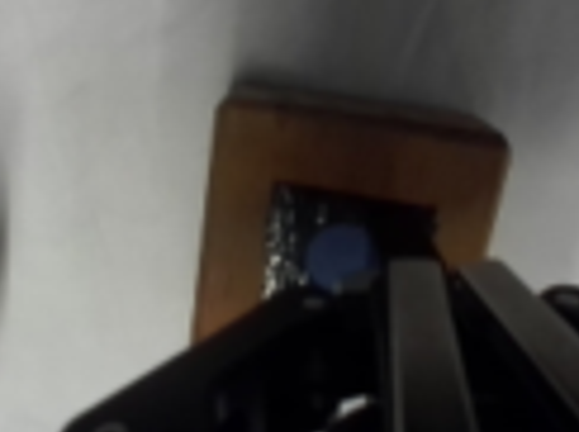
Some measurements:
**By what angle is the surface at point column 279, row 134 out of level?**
2°

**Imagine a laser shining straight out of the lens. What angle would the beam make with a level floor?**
71°

